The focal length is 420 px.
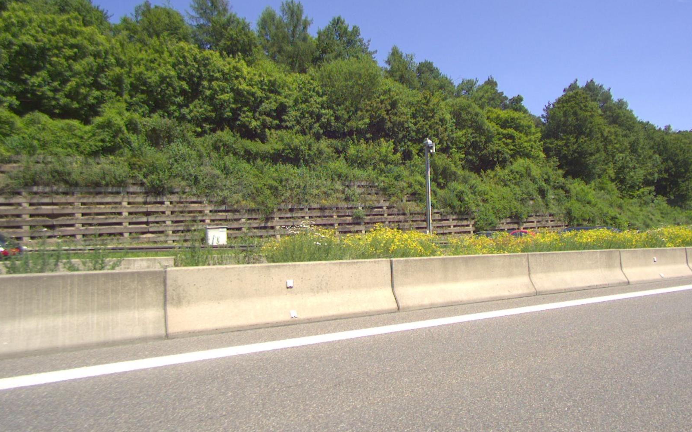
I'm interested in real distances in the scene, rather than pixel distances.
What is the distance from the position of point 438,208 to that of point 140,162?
2431 centimetres

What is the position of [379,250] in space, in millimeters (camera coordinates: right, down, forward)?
(626, 612, 7855)

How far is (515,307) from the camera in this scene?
7.14 m

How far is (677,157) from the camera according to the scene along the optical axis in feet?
238

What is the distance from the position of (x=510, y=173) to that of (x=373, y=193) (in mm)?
18421

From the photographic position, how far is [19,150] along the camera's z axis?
77.5 ft

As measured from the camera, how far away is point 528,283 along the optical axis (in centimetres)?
865

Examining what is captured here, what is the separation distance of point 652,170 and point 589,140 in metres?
23.1

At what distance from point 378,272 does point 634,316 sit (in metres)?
4.03

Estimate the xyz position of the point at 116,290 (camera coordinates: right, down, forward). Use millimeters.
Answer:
(-2717, 848, 5008)

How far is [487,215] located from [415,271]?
115 feet

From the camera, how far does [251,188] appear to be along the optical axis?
29901 millimetres

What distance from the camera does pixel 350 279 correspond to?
6645 mm

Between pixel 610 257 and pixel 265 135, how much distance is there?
29.3 metres

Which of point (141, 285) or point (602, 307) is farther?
point (602, 307)

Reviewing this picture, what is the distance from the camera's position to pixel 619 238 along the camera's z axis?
12.0 metres

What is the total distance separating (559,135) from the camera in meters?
61.3

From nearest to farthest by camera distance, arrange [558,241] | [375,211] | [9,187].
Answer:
1. [558,241]
2. [9,187]
3. [375,211]

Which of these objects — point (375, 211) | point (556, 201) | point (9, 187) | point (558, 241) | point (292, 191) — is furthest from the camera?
point (556, 201)

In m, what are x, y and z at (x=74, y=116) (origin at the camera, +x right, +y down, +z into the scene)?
(-19.61, -6.92, 30.68)

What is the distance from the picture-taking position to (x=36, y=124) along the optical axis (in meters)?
24.6

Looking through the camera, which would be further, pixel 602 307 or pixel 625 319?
pixel 602 307
